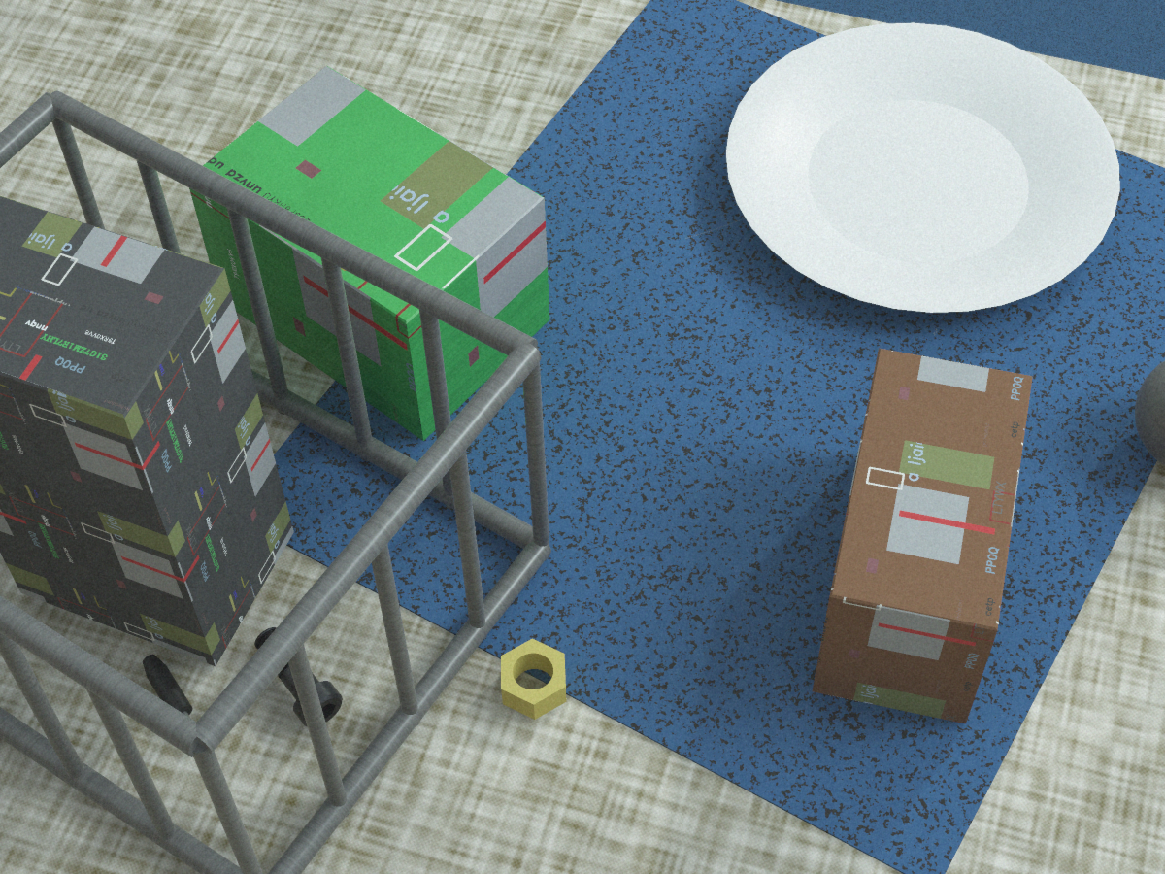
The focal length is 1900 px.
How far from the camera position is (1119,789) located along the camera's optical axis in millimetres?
743

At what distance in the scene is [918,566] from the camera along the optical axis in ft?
2.331

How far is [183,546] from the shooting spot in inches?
27.98

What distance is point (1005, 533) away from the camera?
71.8 cm

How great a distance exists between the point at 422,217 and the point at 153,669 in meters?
0.217

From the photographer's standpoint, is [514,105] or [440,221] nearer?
[440,221]

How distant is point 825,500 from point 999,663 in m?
0.103

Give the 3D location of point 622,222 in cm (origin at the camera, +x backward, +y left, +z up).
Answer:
(-91.2, -1.9, 10.3)

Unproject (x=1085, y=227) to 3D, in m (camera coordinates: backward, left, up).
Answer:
(-0.885, -0.234, 0.097)

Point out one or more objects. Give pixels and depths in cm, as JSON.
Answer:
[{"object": "plug", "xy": [166, 685], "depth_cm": 76.4}, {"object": "nut", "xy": [529, 660], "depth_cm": 76.9}]

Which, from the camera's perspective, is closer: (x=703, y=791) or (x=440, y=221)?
(x=703, y=791)

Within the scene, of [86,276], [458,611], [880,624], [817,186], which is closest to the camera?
[86,276]

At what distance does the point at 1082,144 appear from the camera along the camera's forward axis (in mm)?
917

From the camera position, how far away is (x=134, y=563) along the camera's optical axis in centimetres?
72.6

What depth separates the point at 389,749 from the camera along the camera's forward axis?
0.745 m

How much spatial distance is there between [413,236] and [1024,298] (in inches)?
11.39

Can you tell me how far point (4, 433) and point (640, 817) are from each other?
0.280 m

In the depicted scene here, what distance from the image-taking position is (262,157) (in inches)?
32.42
